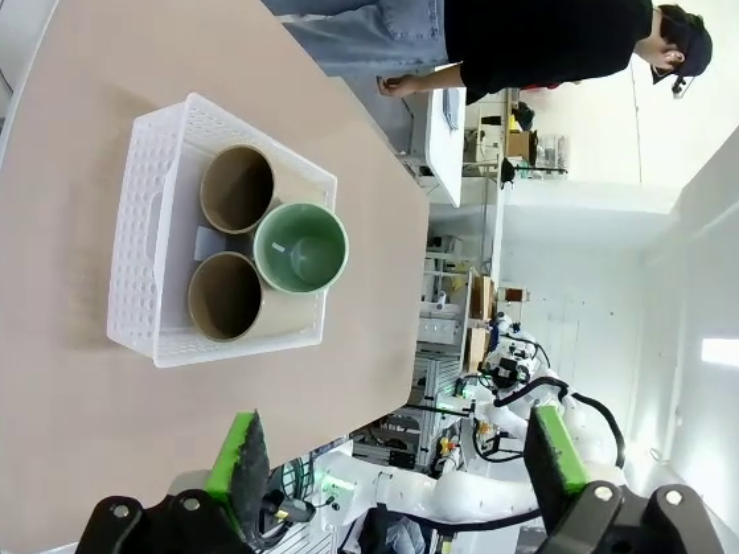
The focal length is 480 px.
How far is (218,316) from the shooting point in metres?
0.483

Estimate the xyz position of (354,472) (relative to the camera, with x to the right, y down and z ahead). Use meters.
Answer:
(-0.039, 0.487, 1.126)

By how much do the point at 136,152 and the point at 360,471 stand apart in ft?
3.210

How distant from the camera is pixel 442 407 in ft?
8.416

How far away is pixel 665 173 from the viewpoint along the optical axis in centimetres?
373.5

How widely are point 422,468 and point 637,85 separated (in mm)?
3853

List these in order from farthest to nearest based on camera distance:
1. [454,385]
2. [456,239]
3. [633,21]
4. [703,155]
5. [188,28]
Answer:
[456,239] → [703,155] → [454,385] → [633,21] → [188,28]

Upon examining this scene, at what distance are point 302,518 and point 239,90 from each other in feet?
2.807

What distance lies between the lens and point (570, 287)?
475.5 cm

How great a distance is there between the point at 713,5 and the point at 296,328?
4700 millimetres

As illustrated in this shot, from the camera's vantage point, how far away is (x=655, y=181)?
381.1 cm

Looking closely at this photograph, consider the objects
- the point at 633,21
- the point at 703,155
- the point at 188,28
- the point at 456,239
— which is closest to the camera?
the point at 188,28

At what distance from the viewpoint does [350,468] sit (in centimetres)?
114.0

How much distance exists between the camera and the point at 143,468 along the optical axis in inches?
15.84

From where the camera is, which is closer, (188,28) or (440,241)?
(188,28)

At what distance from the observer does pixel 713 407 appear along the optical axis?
274.3 cm

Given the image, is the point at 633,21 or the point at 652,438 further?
the point at 652,438

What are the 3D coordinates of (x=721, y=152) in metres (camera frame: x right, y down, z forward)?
(2.773, -0.984, 2.972)

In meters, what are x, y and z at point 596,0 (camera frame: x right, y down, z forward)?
(0.542, -0.666, 0.924)

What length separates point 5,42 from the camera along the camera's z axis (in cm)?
78.6

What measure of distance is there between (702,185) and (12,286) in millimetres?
4394

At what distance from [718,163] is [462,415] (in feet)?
9.313

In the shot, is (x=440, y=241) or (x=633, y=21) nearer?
(x=633, y=21)
